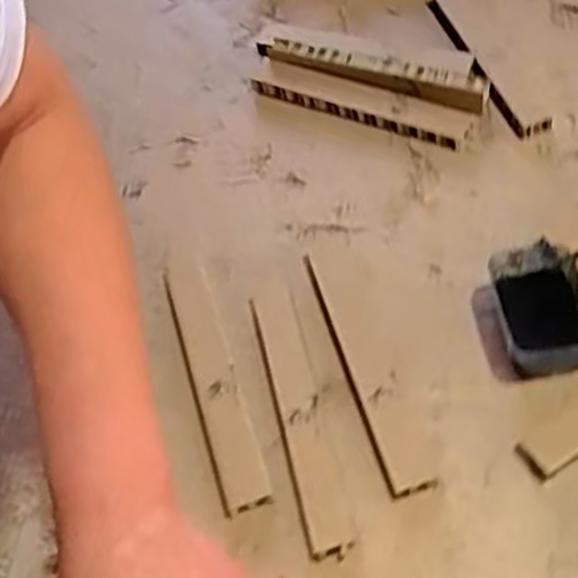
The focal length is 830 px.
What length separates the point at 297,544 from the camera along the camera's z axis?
0.504 meters

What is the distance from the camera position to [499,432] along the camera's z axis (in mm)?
519

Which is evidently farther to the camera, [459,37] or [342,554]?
[459,37]

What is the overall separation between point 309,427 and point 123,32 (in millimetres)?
454

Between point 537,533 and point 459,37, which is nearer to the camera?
point 537,533

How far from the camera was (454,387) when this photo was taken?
0.540 m

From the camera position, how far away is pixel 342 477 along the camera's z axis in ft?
1.682

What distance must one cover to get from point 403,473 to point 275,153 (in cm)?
29.2

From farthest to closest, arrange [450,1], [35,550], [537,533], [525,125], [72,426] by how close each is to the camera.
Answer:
1. [450,1]
2. [525,125]
3. [35,550]
4. [537,533]
5. [72,426]

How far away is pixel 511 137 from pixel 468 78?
58mm

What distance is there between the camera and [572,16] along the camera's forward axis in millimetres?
715

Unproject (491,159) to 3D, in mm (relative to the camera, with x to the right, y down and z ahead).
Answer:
(161, -103, 647)

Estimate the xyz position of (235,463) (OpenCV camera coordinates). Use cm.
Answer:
(-3.2, 10.7, 52.6)

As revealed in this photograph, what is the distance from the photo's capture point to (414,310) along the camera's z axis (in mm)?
580

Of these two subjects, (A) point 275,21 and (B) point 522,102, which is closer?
(B) point 522,102

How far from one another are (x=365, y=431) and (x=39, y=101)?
10.79 inches

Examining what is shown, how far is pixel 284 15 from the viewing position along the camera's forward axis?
76.3 centimetres

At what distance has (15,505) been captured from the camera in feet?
1.803

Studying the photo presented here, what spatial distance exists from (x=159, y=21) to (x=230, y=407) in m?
0.423

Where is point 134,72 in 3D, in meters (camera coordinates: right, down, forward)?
(-0.140, -0.198, 0.767)

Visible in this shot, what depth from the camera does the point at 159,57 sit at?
768 millimetres

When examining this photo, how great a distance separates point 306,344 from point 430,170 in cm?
18.0

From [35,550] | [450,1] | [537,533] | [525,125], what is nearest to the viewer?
[537,533]
